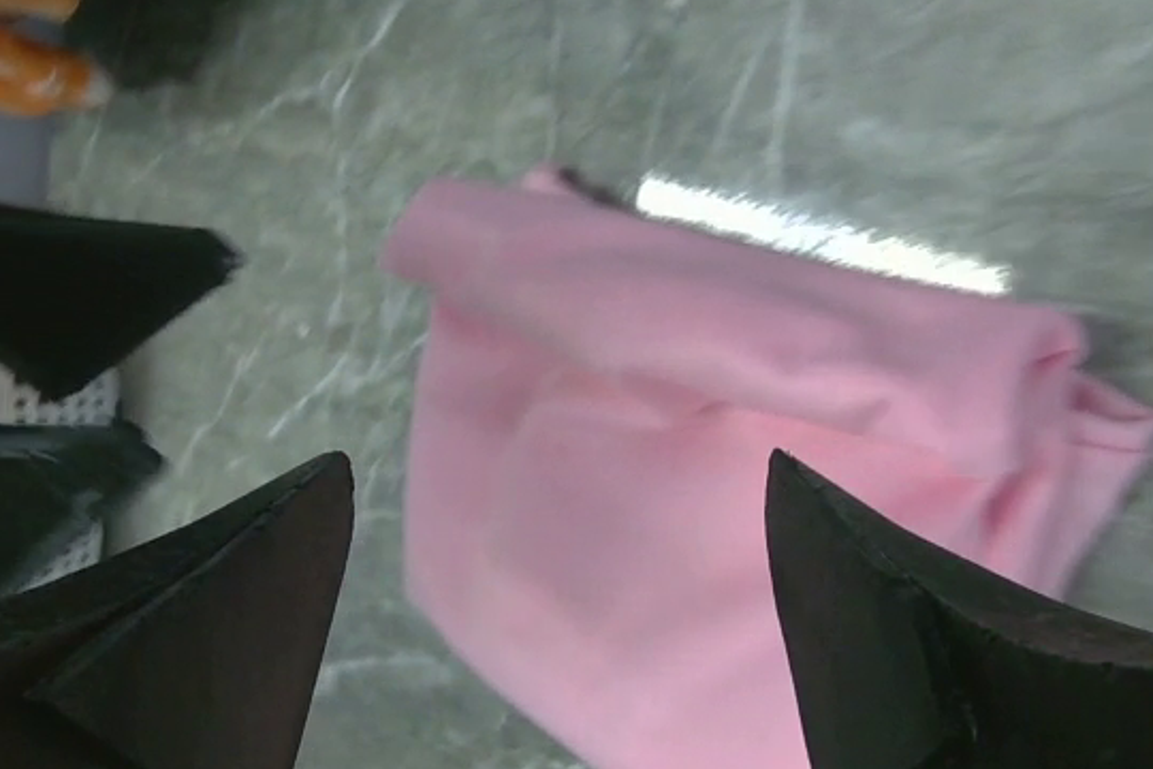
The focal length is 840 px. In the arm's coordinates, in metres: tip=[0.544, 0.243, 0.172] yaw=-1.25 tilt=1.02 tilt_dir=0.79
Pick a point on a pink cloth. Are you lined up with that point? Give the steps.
Pink cloth: at (622, 362)
Going straight down, the gripper lands at: (808, 427)
Error right in the image ≈ -0.043 m
Error up in the image ≈ 0.019 m
Image right, in the arm's axes = (cos(yaw), sin(yaw)) = (cos(-1.25), sin(-1.25)) = (0.315, -0.949)
Image up, in the arm's axes = (-sin(yaw), cos(yaw)) = (0.949, 0.315)
Move = error right × image right + error up × image up = -0.043 × (0.315, -0.949) + 0.019 × (0.949, 0.315) = (0.004, 0.047) m
Goal = tip + move = (0.544, 0.243) + (0.004, 0.047) = (0.548, 0.290) m
Distance to move = √(0.004² + 0.047²) = 0.047 m
Lined up (within 0.02 m)? 0.047 ≥ 0.02, so no
